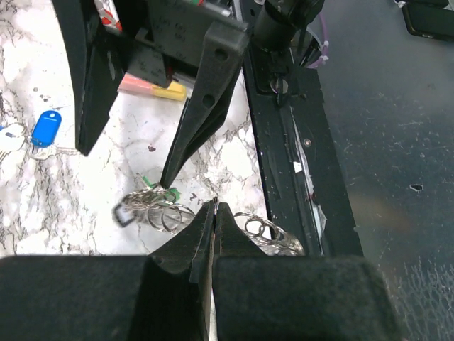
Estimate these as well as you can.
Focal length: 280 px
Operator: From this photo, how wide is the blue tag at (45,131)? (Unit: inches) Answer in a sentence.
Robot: That'd be about 0.9 inches.
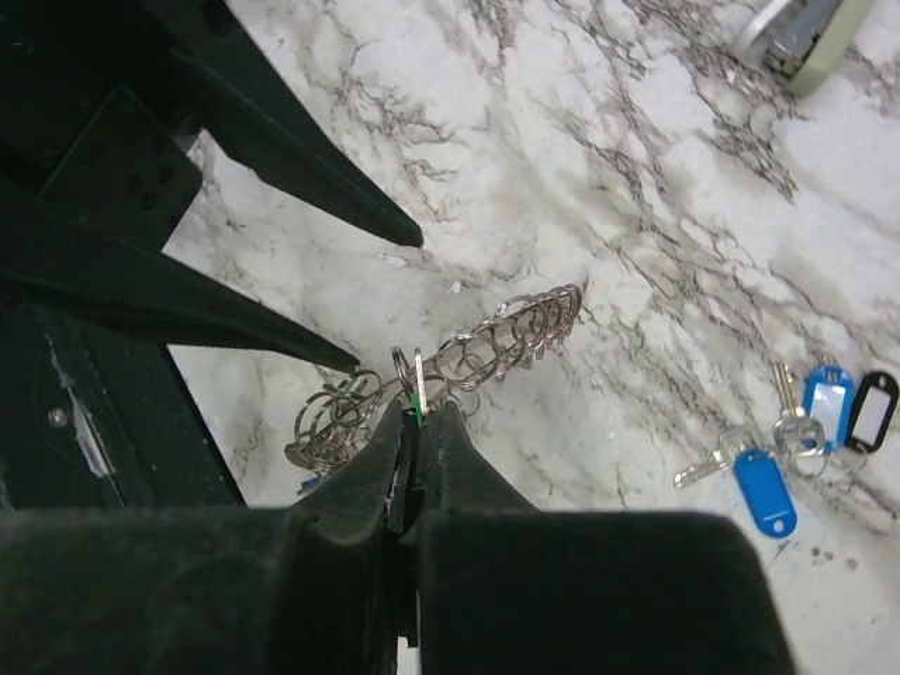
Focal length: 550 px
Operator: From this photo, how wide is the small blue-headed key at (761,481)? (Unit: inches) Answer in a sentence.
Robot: That'd be about 0.9 inches.
